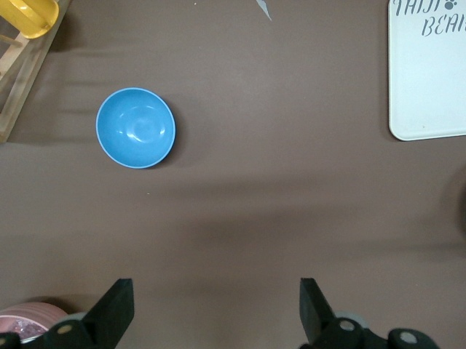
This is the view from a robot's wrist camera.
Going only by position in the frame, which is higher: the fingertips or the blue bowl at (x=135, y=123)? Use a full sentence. In the frame, the blue bowl at (x=135, y=123) appears higher than the fingertips.
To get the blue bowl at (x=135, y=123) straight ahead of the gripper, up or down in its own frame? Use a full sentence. In gripper coordinates, pointing straight at the blue bowl at (x=135, y=123) requires the gripper to move up.
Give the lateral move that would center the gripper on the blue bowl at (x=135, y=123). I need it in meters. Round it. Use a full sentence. Seen from the wrist camera, the blue bowl at (x=135, y=123) is offset from the fingertips by 0.17 meters left.
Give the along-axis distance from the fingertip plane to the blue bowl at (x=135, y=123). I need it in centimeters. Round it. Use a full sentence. The forward distance from the fingertips along the approach axis to the blue bowl at (x=135, y=123) is 36 centimeters.
